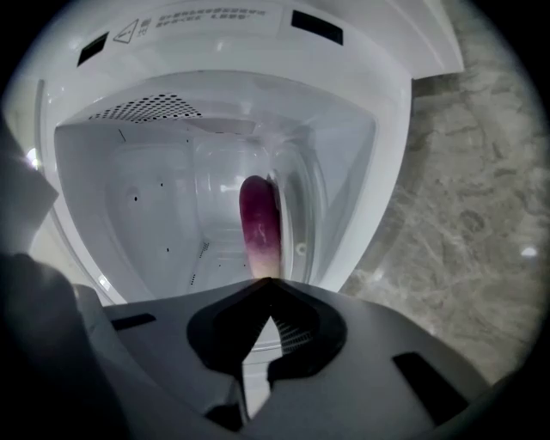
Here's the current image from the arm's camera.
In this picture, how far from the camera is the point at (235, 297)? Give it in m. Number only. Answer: 0.071
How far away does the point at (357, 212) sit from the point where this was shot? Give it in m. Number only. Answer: 0.064
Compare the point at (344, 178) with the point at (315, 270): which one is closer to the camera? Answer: point at (344, 178)
